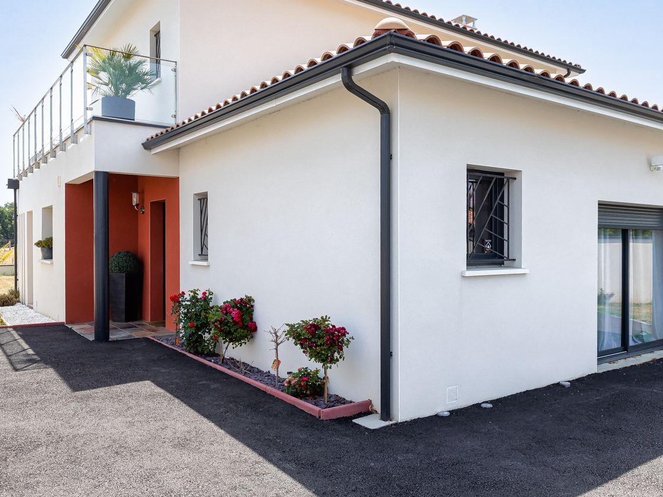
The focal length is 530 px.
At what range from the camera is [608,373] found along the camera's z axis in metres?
6.83

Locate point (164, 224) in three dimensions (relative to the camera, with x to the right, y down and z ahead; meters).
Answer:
(-3.23, -0.49, 10.91)

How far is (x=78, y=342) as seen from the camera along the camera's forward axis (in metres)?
9.58

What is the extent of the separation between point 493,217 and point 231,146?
4.16 m

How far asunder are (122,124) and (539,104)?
22.5 ft

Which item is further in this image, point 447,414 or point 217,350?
point 217,350

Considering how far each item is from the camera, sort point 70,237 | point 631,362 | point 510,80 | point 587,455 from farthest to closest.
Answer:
point 70,237 > point 631,362 > point 510,80 > point 587,455

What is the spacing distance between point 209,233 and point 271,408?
396 centimetres

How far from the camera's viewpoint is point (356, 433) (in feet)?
16.1

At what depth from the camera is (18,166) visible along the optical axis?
54.7ft

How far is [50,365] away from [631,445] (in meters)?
7.48

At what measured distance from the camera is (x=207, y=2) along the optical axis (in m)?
9.71

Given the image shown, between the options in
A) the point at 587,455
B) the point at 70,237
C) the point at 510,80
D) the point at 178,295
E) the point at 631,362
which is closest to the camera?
the point at 587,455

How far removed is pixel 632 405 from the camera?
5.46m

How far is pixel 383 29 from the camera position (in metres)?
4.65

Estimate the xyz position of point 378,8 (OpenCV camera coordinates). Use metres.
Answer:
(1.05, -5.12, 11.19)

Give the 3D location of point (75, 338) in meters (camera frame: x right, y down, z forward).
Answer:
(-4.51, 1.60, 10.06)

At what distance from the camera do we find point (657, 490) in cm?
355

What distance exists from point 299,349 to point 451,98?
352cm

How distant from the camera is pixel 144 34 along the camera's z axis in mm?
11335

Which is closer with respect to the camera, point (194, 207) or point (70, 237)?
point (194, 207)

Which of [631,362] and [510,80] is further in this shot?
[631,362]

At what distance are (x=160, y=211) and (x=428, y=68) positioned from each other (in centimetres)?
804
